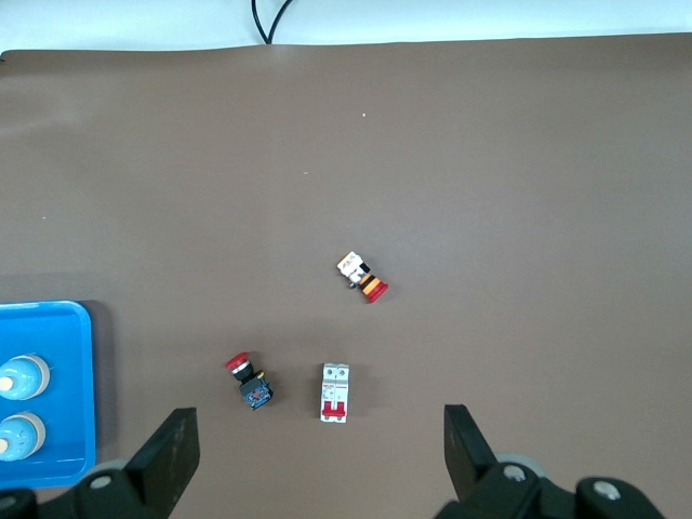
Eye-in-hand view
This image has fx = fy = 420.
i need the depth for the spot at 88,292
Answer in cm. About 62.9 cm from the camera.
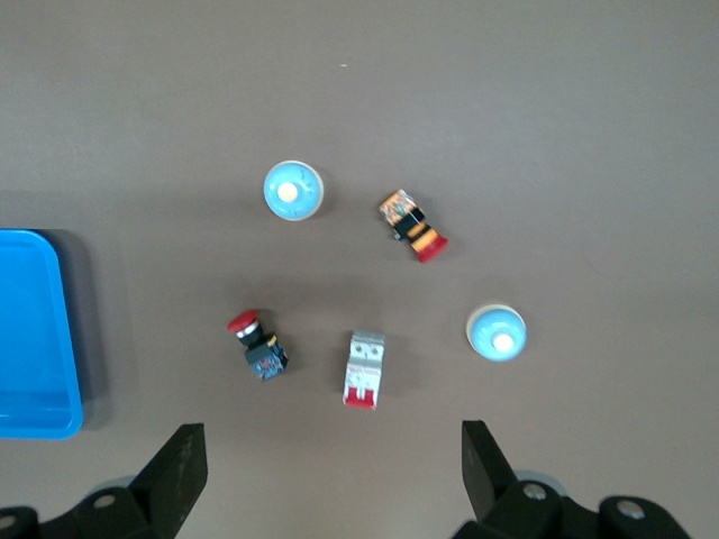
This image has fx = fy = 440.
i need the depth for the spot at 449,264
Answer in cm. About 48.5 cm from the camera.
